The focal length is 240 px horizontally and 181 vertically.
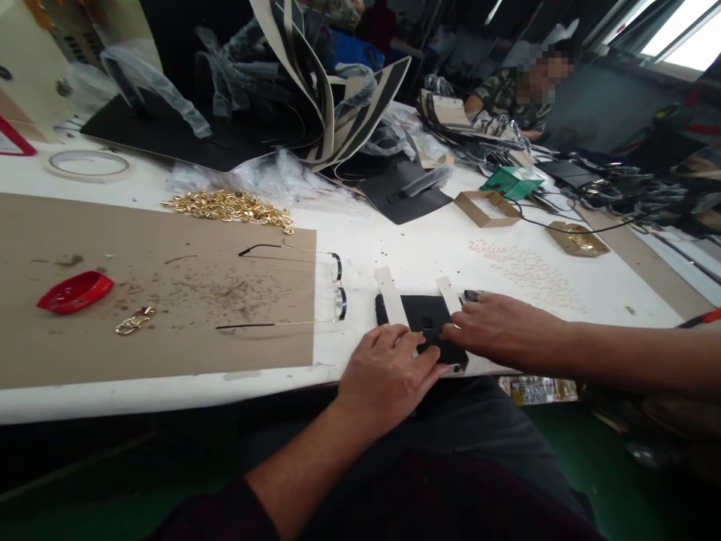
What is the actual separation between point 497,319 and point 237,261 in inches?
14.00

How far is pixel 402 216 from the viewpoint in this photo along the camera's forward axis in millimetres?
543

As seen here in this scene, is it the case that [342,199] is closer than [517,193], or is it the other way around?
[342,199]

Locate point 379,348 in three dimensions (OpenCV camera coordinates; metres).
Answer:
(0.023, 0.119, 0.268)

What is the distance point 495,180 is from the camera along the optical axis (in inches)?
28.22

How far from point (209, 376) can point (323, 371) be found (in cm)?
11.5

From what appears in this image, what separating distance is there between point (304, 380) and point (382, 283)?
0.205m

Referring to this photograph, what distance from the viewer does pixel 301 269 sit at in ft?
1.244

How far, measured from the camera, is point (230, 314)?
308mm

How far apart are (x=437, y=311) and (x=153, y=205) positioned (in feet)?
1.622

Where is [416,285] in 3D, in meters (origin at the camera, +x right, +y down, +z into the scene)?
(0.098, 0.035, 0.402)

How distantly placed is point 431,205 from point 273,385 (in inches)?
23.12

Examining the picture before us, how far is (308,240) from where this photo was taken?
1.399 ft

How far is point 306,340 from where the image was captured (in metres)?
0.306

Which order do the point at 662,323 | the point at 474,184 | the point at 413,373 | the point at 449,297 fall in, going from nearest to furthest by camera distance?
the point at 413,373 → the point at 449,297 → the point at 662,323 → the point at 474,184

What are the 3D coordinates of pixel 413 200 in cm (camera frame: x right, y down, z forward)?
(13.4, -23.2, 58.0)

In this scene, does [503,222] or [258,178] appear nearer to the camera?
[258,178]

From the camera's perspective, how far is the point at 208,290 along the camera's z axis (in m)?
0.326

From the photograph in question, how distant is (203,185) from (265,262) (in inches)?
8.97

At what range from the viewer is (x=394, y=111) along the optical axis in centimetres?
95.3

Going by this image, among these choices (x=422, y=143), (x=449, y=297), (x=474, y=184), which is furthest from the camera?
(x=422, y=143)

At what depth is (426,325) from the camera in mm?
345

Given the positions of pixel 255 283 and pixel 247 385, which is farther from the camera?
pixel 255 283
